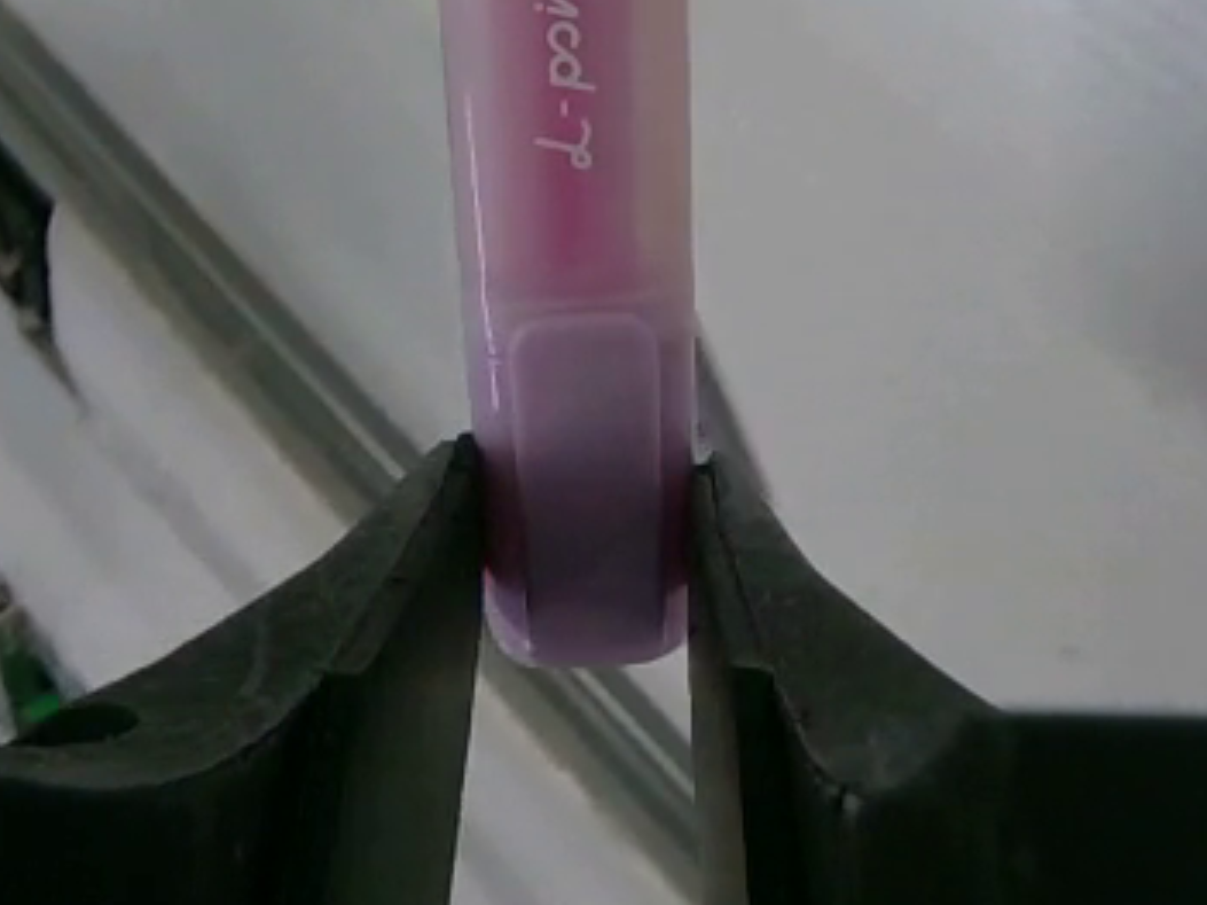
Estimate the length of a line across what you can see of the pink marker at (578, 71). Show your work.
True size ≈ 2.2 cm
Edge pixels: (448, 75), (685, 69)
Apparent size = √((685 - 448)² + (75 - 69)²) = 237 px
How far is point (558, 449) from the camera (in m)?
0.135
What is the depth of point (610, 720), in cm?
40.0
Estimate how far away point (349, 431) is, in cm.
43.2
